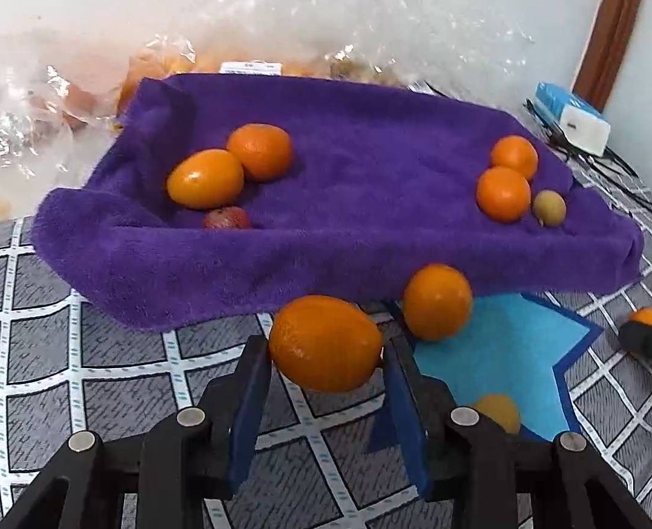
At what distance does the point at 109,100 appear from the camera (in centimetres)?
20.6

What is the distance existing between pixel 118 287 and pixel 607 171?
1.868 feet

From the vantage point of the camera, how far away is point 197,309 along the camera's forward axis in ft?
0.482

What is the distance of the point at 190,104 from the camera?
25.4 cm

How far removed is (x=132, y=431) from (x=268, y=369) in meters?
0.060

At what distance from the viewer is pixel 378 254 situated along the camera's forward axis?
0.512ft

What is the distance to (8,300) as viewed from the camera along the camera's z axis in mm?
131

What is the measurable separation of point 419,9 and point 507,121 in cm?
18.2

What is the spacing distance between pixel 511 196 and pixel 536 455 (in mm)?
197

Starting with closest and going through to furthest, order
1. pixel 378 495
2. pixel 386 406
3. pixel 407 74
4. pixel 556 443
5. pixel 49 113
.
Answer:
pixel 556 443
pixel 378 495
pixel 386 406
pixel 49 113
pixel 407 74

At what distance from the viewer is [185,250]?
132mm

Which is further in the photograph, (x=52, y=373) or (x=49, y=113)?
(x=49, y=113)

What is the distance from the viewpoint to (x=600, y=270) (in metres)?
0.203

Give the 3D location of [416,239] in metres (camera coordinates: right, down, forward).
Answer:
(0.039, -0.011, 0.159)

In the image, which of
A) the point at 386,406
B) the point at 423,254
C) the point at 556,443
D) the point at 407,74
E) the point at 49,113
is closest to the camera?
the point at 556,443

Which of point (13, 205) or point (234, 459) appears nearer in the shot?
point (234, 459)

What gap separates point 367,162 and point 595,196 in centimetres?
19.2

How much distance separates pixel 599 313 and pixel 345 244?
18.7 cm

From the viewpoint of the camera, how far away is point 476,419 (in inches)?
2.94

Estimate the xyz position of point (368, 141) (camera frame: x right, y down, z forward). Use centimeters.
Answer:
(3.5, -10.0, 29.1)

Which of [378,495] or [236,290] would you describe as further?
[236,290]

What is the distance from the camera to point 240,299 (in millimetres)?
152

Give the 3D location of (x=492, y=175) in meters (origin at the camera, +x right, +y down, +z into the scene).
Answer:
(0.114, -0.060, 0.233)
